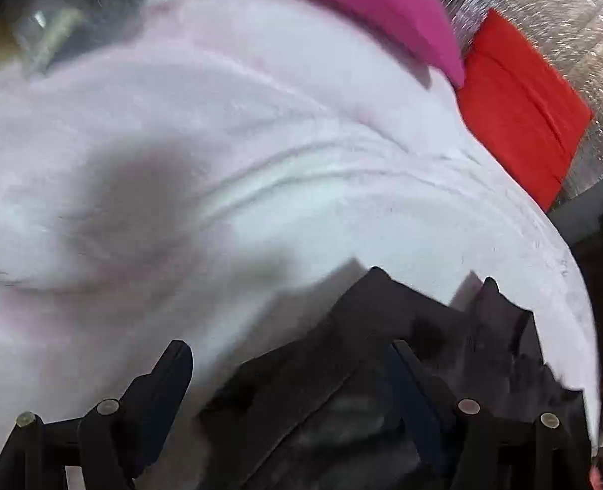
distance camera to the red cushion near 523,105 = 51cm
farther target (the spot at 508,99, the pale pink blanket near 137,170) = the spot at 508,99
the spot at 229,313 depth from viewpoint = 17cm
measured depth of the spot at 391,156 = 33cm
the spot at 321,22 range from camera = 32cm
